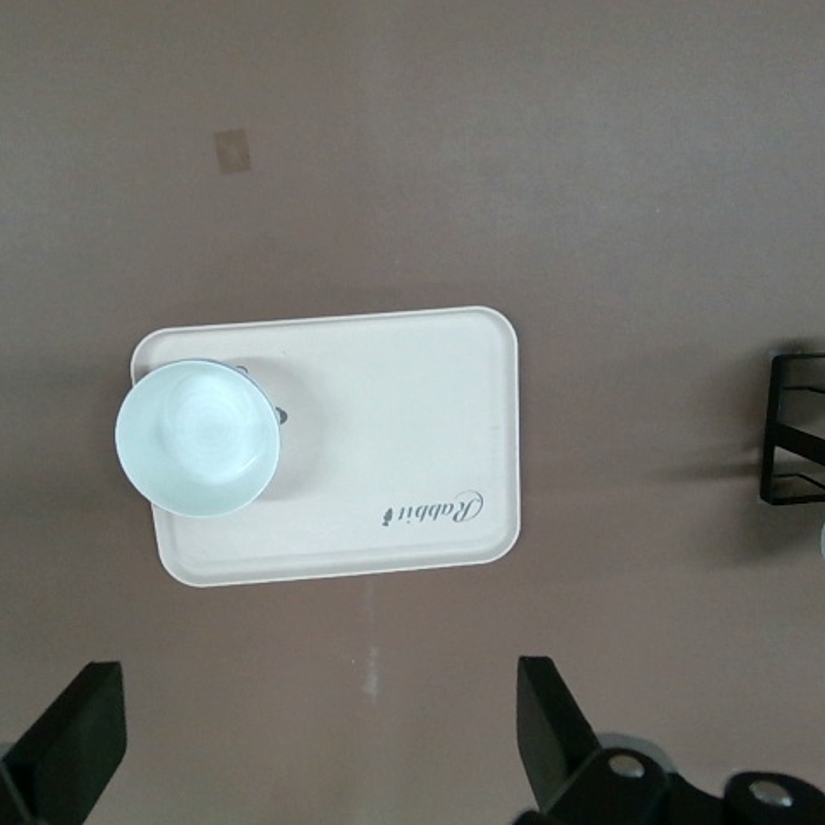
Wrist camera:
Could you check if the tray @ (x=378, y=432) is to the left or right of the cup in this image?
right
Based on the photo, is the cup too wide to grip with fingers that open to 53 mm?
yep
